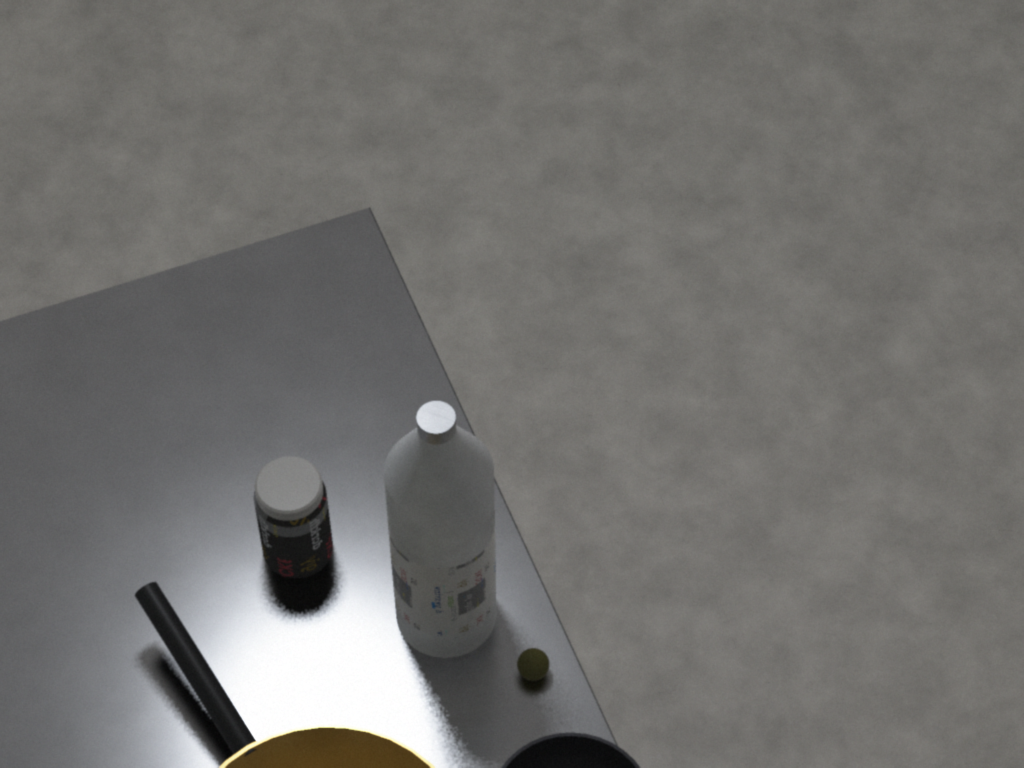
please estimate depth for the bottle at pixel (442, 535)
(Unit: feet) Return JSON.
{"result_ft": 6.4}
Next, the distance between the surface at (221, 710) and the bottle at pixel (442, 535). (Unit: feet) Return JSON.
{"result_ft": 0.8}
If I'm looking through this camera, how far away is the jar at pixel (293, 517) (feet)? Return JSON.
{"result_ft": 6.8}
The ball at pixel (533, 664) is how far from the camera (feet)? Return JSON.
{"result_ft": 6.8}
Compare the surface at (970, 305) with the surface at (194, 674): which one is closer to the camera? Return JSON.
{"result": "surface at (194, 674)"}
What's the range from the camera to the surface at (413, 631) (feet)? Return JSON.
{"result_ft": 6.9}
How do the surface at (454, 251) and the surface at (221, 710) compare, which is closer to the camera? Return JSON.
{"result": "surface at (221, 710)"}
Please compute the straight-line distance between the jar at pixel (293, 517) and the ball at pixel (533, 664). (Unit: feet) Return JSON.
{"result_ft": 0.8}
